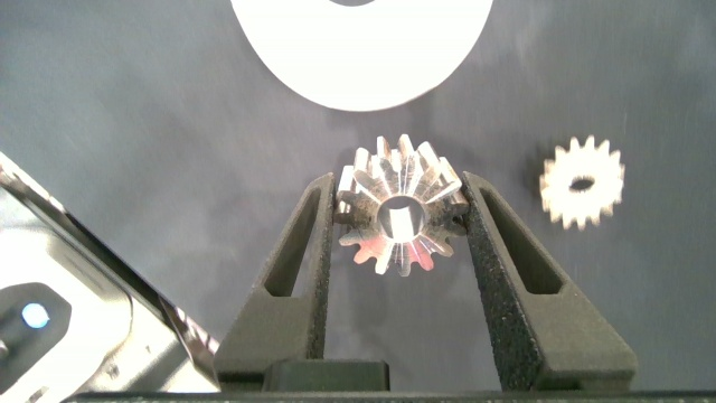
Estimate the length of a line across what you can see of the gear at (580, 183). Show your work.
Actual span ≈ 4.0 cm
Opposite edges: (540, 183), (622, 183)
Span in the image = 622 − 540 = 82 px
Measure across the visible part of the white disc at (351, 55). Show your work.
Actual span ≈ 11.1 cm
Opposite edges: (258, 55), (465, 55)
Span in the image = 465 − 258 = 207 px
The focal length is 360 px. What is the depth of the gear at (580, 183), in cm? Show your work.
Depth = focal length × actual span / span in the image = 360 × 4.0 / 82 = 17.6 cm
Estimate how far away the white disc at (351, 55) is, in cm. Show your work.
Depth = focal length × actual span / span in the image = 360 × 11.1 / 207 = 19.3 cm
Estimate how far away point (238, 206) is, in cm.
23.4
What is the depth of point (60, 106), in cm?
22.5
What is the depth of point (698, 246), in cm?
21.3
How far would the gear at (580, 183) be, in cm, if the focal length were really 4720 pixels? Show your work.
Depth = focal length × actual span / span in the image = 4720 × 4.0 / 82 = 230.2 cm
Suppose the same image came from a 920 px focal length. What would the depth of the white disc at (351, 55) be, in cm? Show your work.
Depth = focal length × actual span / span in the image = 920 × 11.1 / 207 = 49.3 cm
